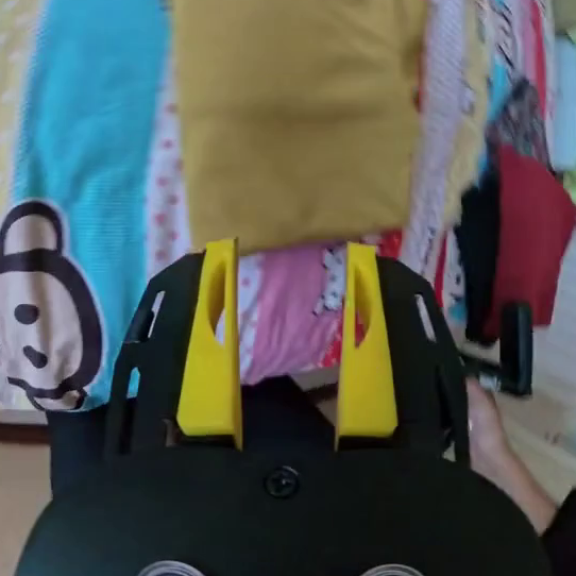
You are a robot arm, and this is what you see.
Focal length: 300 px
- estimated depth of pixel (300,32): 8.0 inches.
- depth at pixel (271,67): 8.1 inches.
- pixel (461,320) depth from viewpoint: 22.5 inches.
- pixel (504,34) depth estimate: 15.3 inches.
- pixel (144,189)/pixel (552,380) closer to camera: Pixel (144,189).
- pixel (104,95) distance from viewpoint: 6.8 inches.
